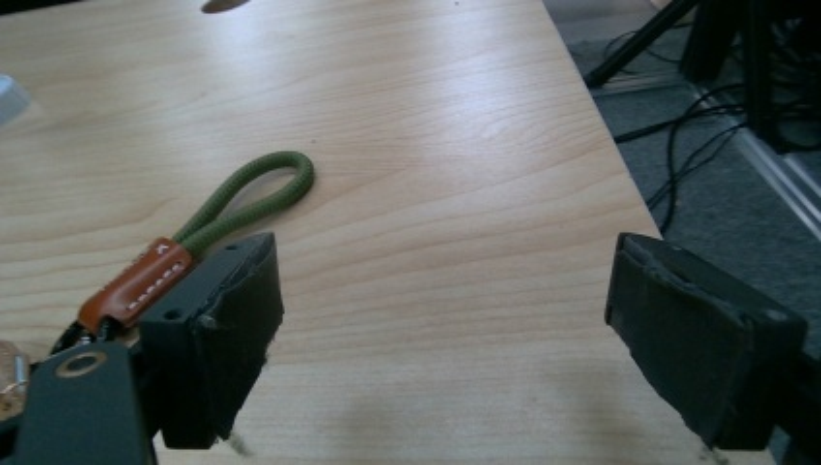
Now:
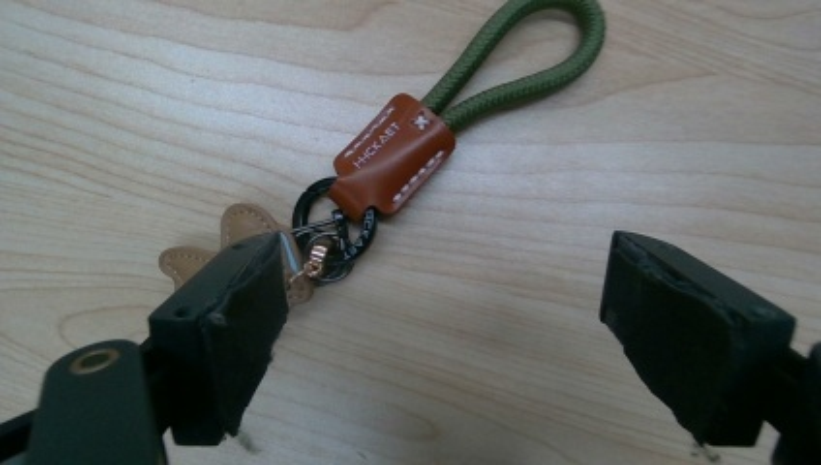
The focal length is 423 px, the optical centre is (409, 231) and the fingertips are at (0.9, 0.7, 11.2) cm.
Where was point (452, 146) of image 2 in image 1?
[188, 259]
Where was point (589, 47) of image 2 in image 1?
[299, 177]
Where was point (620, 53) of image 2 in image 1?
[333, 178]
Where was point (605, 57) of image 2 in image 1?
[321, 182]
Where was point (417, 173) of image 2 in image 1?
[154, 283]
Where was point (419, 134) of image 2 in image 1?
[158, 257]
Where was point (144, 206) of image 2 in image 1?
out of view
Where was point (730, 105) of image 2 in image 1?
[420, 181]
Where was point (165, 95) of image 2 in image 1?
out of view
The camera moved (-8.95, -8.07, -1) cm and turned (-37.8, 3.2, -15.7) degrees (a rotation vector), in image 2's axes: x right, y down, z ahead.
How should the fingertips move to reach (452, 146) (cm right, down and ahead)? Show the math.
In image 1: (188, 259)
Lens distortion: small
Corrected for the turn = (188, 259) rotated by (37.8, -3.2, 15.7) degrees = (138, -151)
Parallax in x = 138 − 452 = -314 px
Pixels from centre = 138 − 409 = -271 px
Depth = (focal length × move right − pixels from centre × move ahead) ÷ parallax = (423 × (-8.95) − (-271) × (-1)) ÷ (-314) = (-3785.85 − 271) ÷ (-314) = -4056.85 ÷ (-314) = 12.9 cm
Right of the camera = (x − centre x) × depth ÷ focal length = (452 − 409) × 12.9 ÷ 423 = 1.3 cm
Down from the camera = (y − centre y) × depth ÷ focal length = (146 − 231) × 12.9 ÷ 423 = -2.6 cm
From the fingertips = (right, down, depth) − fingertips = (1.3, -2.6, 12.9) − (0.9, 0.7, 11.2) = (0.4, -3.3, 1.7) cm
Would closing now pinch that exact spot? no
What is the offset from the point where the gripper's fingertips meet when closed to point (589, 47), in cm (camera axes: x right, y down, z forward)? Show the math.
In image 1: (299, 177)
Lens distortion: small
Corrected for the turn = (299, 177) rotated by (37.8, -3.2, 15.7) degrees = (296, -249)
Parallax in y = -249 − 47 = -296 px
Pixels from centre = -249 − 231 = -480 px
Depth = (focal length × move down − pixels from centre × move ahead) ÷ parallax = (423 × (-8.07) − (-480) × (-1)) ÷ (-296) = (-3413.61 − 480) ÷ (-296) = -3893.61 ÷ (-296) = 13.2 cm
Right of the camera = (x − centre x) × depth ÷ focal length = (589 − 409) × 13.2 ÷ 423 = 5.6 cm
Down from the camera = (y − centre y) × depth ÷ focal length = (47 − 231) × 13.2 ÷ 423 = -5.7 cm
From the fingertips = (right, down, depth) − fingertips = (5.6, -5.7, 13.2) − (0.9, 0.7, 11.2) = (4.7, -6.4, 2.0) cm
Would closing now pinch that exact spot? no
